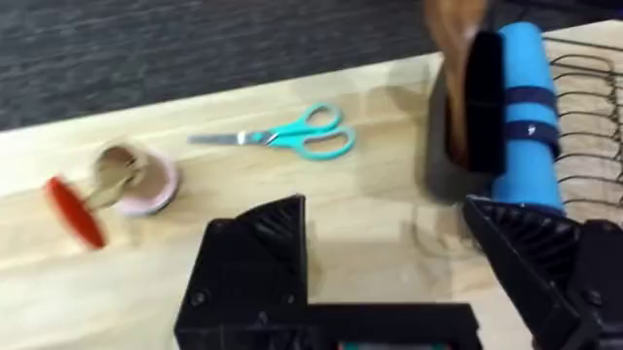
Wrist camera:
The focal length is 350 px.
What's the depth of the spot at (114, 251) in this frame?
0.410m

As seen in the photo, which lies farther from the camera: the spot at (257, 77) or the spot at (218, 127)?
the spot at (257, 77)

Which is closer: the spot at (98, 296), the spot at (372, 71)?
the spot at (98, 296)

